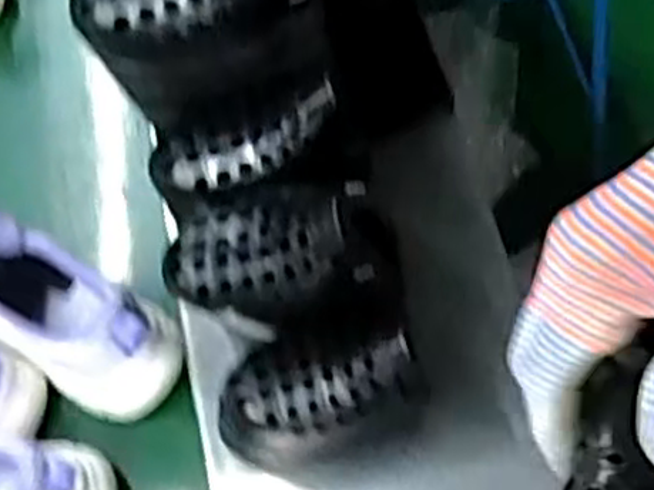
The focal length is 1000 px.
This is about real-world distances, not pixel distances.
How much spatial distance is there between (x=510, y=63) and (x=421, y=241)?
2.699 feet

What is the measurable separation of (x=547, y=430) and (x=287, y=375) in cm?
26.1

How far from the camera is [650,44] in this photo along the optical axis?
63.70 inches

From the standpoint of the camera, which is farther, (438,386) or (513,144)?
(513,144)

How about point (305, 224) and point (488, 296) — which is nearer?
point (305, 224)

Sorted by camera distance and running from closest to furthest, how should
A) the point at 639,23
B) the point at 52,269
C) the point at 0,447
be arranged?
1. the point at 0,447
2. the point at 52,269
3. the point at 639,23

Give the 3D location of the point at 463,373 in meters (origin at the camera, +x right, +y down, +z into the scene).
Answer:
(0.092, 0.087, 0.666)

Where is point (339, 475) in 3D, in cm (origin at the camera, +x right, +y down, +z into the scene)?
(0.8, 15.0, 65.1)

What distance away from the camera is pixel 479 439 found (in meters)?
0.651

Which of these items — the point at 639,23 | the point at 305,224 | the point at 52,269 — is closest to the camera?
the point at 305,224

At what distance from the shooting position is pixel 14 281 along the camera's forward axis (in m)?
0.700

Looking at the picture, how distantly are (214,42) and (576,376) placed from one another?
386mm

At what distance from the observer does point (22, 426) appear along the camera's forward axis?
657mm

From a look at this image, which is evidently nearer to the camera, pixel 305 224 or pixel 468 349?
pixel 305 224

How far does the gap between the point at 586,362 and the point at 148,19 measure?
0.381 metres

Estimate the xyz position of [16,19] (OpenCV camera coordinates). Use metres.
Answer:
(-0.285, -0.208, 0.966)

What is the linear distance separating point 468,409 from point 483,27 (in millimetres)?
919

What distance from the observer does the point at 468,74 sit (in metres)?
1.462

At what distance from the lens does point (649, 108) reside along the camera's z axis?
1692mm

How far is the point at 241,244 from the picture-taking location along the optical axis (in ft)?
1.955

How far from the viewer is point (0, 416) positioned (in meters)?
0.659

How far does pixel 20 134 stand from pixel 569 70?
999 millimetres

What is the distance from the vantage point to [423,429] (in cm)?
65.4
